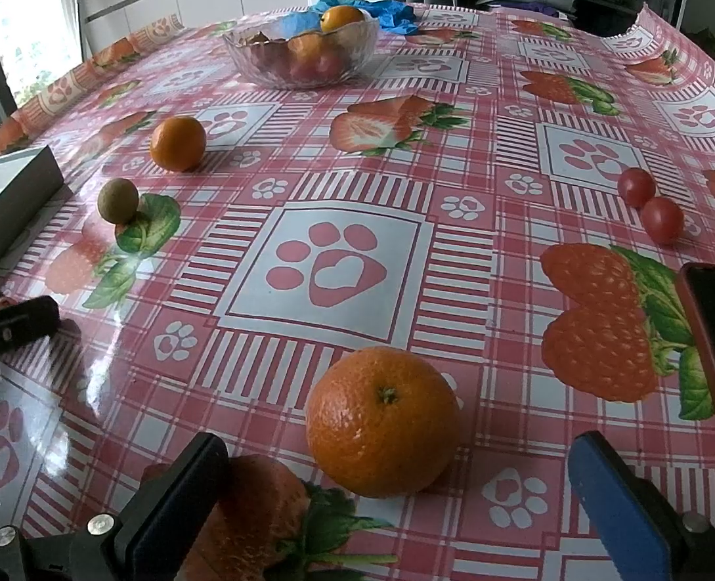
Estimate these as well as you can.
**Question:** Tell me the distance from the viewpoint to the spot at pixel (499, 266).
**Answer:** About 15.0 cm

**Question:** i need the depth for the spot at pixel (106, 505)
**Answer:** About 10.1 cm

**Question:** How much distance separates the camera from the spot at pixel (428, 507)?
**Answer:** About 9.7 cm

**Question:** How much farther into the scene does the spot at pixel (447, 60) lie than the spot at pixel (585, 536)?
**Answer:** About 23.0 cm

